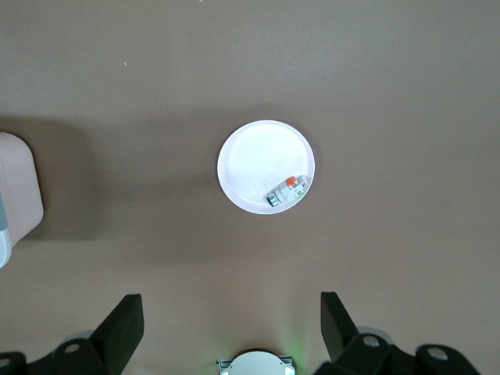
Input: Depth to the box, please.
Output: ~50.9 cm
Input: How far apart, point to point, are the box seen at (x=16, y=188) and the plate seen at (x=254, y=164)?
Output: ~41.5 cm
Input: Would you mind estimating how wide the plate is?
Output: ~18.7 cm
